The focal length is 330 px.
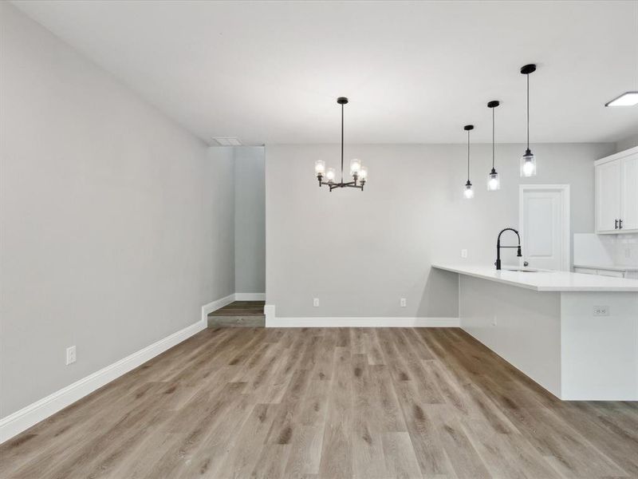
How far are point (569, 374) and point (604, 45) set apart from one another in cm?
252

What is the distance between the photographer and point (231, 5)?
211cm

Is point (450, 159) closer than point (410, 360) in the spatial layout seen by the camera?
No

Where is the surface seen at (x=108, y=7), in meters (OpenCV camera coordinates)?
(-1.35, -1.49, 2.13)

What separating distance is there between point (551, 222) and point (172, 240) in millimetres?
5354

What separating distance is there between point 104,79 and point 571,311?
429cm

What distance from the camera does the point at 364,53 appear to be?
260cm

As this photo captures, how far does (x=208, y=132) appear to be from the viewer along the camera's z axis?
14.9 feet

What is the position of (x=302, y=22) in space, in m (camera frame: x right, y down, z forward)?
(-0.11, -1.47, 2.25)

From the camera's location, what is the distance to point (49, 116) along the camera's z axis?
92.4 inches

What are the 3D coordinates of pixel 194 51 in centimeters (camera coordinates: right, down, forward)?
(-97, -147, 259)

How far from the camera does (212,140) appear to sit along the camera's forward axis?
4922 millimetres

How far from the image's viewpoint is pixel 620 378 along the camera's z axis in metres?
2.54

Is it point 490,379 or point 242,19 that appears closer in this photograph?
point 242,19

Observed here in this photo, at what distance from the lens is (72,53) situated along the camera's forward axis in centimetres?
255

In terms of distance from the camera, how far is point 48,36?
2.35 meters

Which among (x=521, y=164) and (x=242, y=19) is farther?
(x=521, y=164)

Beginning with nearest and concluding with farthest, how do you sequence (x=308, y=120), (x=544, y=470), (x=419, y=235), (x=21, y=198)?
(x=544, y=470) < (x=21, y=198) < (x=308, y=120) < (x=419, y=235)

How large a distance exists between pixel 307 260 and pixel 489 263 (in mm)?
2687

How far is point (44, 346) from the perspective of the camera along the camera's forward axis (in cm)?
229

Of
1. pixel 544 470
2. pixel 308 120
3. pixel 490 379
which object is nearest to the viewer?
pixel 544 470

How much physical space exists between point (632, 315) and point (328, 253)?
333 centimetres

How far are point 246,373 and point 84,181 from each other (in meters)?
2.16
